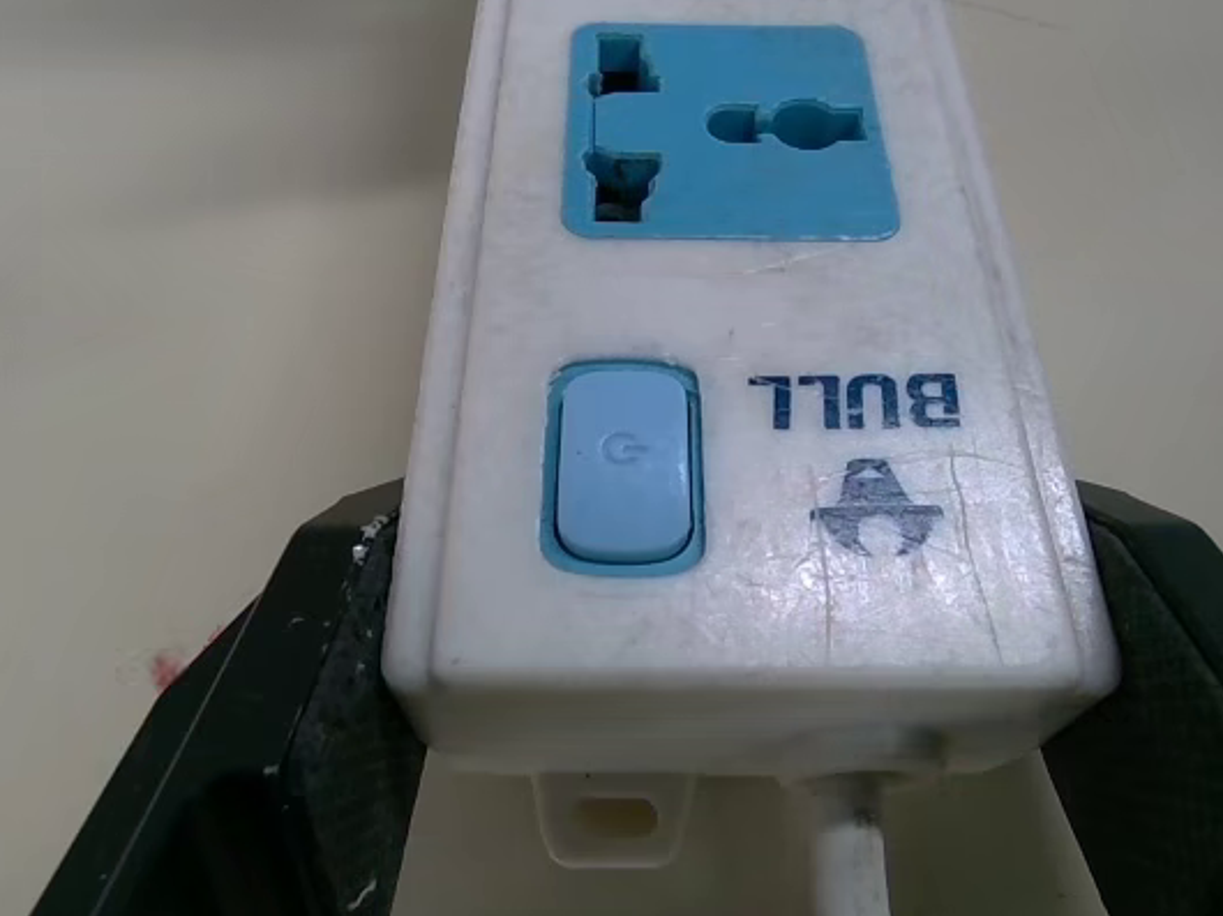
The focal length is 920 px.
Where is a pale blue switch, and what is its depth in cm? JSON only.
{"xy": [624, 471], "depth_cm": 7.5}
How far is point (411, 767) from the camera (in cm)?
7.8
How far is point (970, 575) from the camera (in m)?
0.07
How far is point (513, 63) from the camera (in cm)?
10.2
